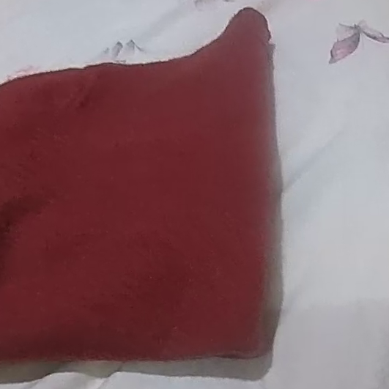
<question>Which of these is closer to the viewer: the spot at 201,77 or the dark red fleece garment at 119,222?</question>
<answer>The dark red fleece garment at 119,222</answer>
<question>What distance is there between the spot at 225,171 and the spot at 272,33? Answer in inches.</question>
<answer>About 10.6 inches</answer>
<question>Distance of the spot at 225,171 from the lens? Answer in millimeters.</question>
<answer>About 306 millimeters</answer>
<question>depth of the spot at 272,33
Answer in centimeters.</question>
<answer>About 49.9 centimeters</answer>
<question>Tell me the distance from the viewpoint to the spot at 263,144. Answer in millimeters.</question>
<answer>About 327 millimeters</answer>
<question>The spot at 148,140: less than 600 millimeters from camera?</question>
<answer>Yes</answer>
